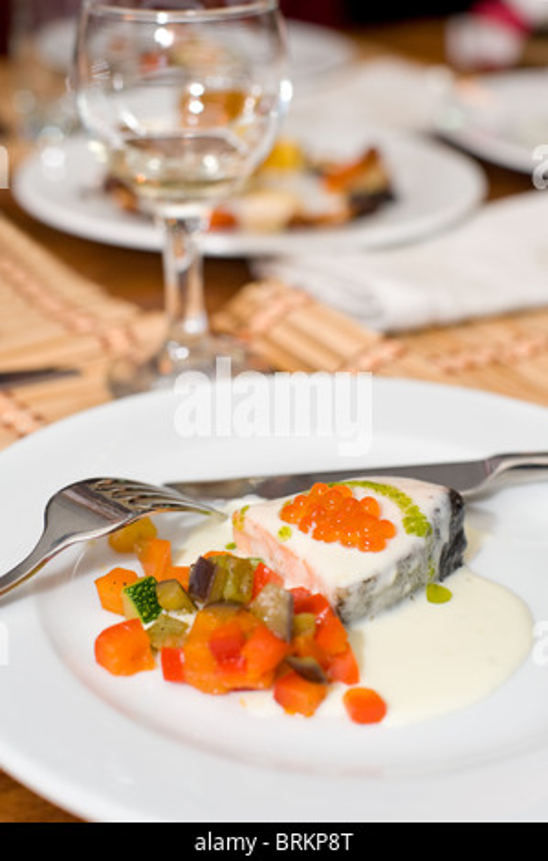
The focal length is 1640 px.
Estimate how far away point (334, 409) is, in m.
0.709
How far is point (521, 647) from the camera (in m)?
0.563
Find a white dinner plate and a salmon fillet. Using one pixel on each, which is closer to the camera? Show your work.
White dinner plate: pixel (398, 222), depth ≈ 95.1 cm
Salmon fillet: pixel (356, 566), depth ≈ 57.9 cm
Comparison: 57.9 < 95.1
Closer: salmon fillet
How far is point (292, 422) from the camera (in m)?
0.702
